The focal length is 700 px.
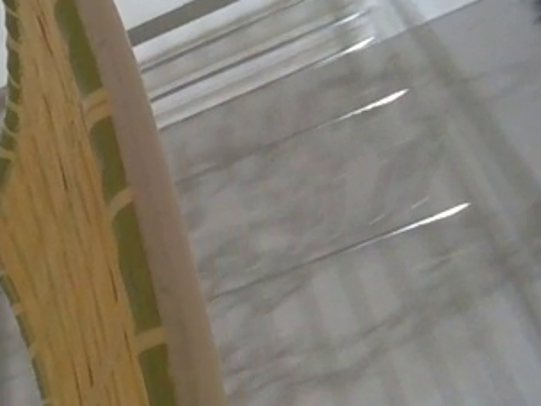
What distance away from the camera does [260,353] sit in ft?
1.569

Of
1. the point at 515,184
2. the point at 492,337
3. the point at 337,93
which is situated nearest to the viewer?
the point at 492,337

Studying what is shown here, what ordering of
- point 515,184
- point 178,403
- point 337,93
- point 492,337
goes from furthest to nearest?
point 337,93
point 515,184
point 492,337
point 178,403

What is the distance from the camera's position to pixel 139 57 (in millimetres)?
535

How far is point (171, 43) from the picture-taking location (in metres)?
0.534

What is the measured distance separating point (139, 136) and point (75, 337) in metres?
0.153

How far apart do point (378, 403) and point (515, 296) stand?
0.361 feet

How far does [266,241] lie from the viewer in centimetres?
52.4

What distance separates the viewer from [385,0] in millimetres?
553

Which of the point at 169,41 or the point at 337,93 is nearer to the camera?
the point at 169,41

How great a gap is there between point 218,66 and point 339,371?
25.7cm

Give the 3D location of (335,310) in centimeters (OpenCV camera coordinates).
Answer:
(4.3, 7.3, 48.1)

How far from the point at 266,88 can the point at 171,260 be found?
534 millimetres

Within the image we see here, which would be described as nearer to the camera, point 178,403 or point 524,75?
point 178,403

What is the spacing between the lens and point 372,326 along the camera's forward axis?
46.8cm

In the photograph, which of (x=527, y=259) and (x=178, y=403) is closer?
(x=178, y=403)

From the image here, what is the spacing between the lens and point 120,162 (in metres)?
0.074

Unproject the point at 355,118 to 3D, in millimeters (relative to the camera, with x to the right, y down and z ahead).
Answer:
(66, -67, 561)

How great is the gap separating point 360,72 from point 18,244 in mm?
387

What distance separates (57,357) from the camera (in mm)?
237

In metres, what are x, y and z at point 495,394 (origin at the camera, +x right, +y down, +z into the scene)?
(0.133, 0.114, 0.427)

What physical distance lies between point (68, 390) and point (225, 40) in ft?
1.211

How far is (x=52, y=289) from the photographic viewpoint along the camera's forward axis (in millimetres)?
230
